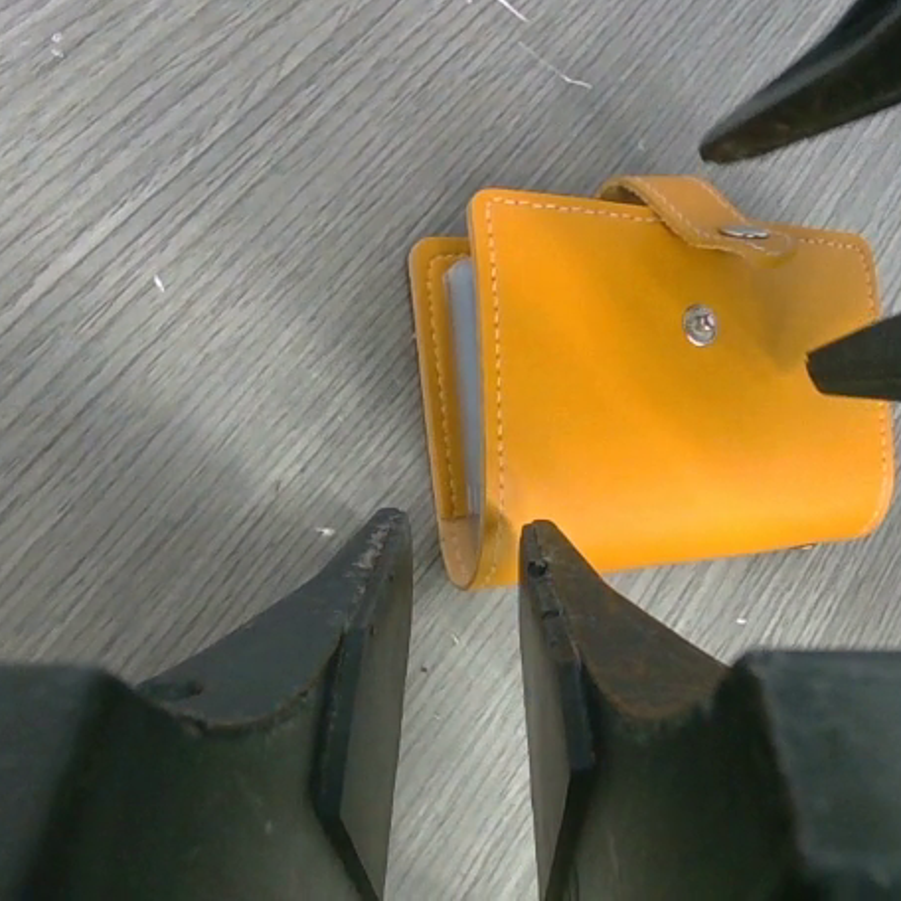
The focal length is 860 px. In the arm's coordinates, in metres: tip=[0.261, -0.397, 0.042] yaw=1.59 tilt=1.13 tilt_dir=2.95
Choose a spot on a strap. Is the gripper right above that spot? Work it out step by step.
Strap: at (706, 220)
Spot straight below the gripper: (413, 545)
Offset right in the picture: about 0.054 m
Offset up in the picture: about 0.068 m
Picture right, in the arm's axes = (cos(yaw), sin(yaw)) = (cos(1.59), sin(1.59)) = (-0.019, 1.000)
Picture up, in the arm's axes = (-sin(yaw), cos(yaw)) = (-1.000, -0.019)
Move = offset right * picture right + offset up * picture up = 0.054 * (-0.019, 1.000) + 0.068 * (-1.000, -0.019) = (-0.069, 0.053) m
Target = tip + move = (0.261, -0.397) + (-0.069, 0.053) = (0.192, -0.344) m
Length of the move = sqrt((-0.069)^2 + 0.053^2) = 0.087 m
Lined up (within 0.02 m)? 0.087 >= 0.02, so no
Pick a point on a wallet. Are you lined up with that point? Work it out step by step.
Wallet: at (625, 313)
Spot straight below the gripper: (413, 545)
Offset right in the picture: about 0.036 m
Offset up in the picture: about 0.046 m
Picture right, in the arm's axes = (cos(yaw), sin(yaw)) = (cos(1.59), sin(1.59)) = (-0.019, 1.000)
Picture up, in the arm's axes = (-sin(yaw), cos(yaw)) = (-1.000, -0.019)
Move = offset right * picture right + offset up * picture up = 0.036 * (-0.019, 1.000) + 0.046 * (-1.000, -0.019) = (-0.047, 0.035) m
Target = tip + move = (0.261, -0.397) + (-0.047, 0.035) = (0.214, -0.362) m
Length of the move = sqrt((-0.047)^2 + 0.035^2) = 0.059 m
Lined up (within 0.02 m)? 0.059 >= 0.02, so no
